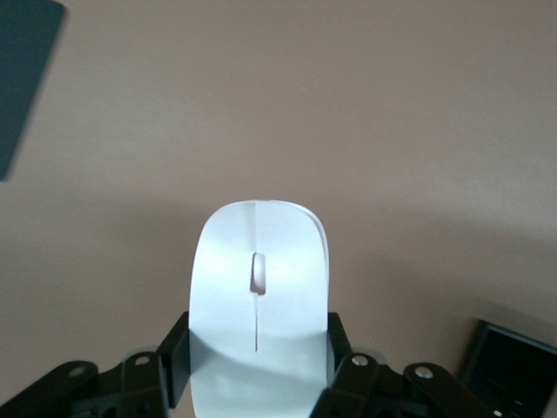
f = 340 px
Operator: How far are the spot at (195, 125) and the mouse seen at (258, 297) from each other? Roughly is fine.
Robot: 26 centimeters
